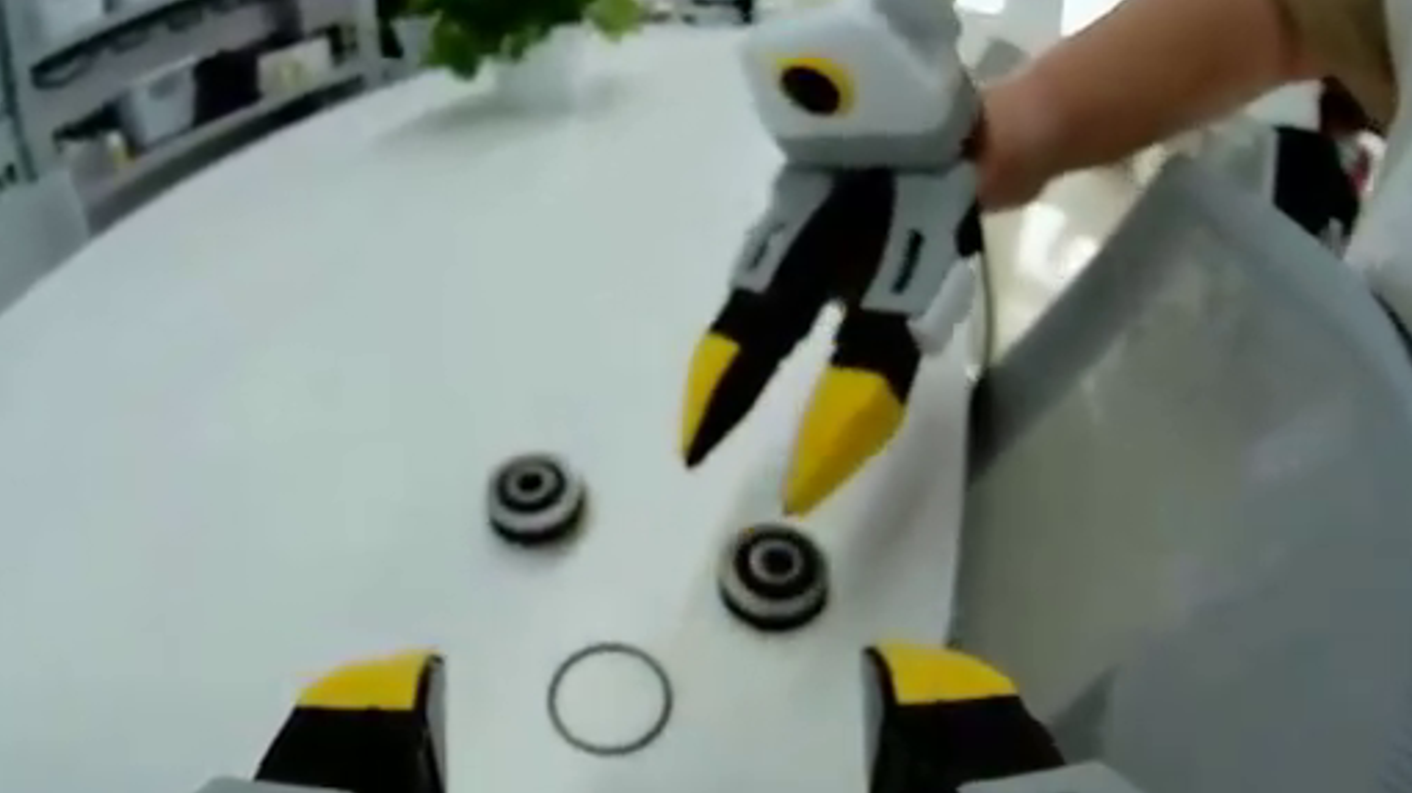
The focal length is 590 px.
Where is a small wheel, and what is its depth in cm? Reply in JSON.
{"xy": [531, 493], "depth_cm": 24.4}
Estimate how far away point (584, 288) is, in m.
0.399
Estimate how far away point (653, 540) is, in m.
0.244
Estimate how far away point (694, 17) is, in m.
1.865
